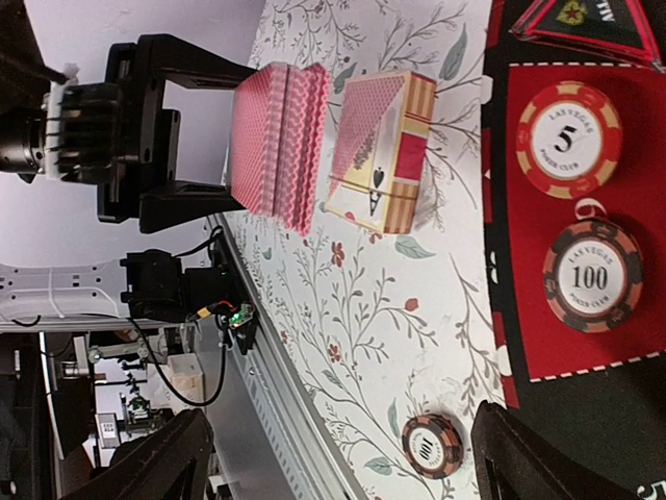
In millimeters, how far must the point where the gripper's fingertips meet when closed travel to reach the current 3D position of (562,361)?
94

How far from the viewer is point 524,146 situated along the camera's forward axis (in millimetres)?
111

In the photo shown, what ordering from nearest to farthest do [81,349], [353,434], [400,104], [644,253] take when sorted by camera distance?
[644,253]
[400,104]
[353,434]
[81,349]

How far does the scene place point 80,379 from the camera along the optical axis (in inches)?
28.97

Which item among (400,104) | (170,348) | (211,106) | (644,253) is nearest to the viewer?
(644,253)

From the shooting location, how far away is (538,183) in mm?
108

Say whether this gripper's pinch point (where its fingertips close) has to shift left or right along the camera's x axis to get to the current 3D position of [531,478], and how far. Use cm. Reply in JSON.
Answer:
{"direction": "right", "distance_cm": 4.2}

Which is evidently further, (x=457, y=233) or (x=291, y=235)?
(x=291, y=235)

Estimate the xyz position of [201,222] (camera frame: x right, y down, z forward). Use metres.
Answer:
(-0.256, -0.049, 0.648)

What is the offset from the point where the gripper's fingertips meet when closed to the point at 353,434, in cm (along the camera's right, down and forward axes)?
(1.3, 8.9, 15.1)

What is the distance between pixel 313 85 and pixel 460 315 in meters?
0.126

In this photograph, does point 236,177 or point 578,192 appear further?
point 236,177

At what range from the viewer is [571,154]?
0.316 feet

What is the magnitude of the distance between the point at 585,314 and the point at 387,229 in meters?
0.111

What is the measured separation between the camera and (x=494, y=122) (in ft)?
0.478

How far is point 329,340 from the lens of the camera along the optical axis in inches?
10.72

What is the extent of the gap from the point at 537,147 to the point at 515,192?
0.112 feet

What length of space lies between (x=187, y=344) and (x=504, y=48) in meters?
0.979

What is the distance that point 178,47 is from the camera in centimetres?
15.2

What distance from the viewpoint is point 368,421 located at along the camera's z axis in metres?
0.229

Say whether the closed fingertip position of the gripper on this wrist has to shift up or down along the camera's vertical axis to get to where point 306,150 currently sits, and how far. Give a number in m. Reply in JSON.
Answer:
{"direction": "up", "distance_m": 0.088}

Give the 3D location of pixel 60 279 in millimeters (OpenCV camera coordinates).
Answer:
(-325, 37, 333)

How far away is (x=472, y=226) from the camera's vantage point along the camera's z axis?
162 mm

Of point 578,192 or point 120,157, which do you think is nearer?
point 578,192

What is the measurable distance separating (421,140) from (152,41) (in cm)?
15.4

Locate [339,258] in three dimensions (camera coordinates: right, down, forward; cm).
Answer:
(0.3, 0.8, 26.0)

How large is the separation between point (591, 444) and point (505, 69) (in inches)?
6.59
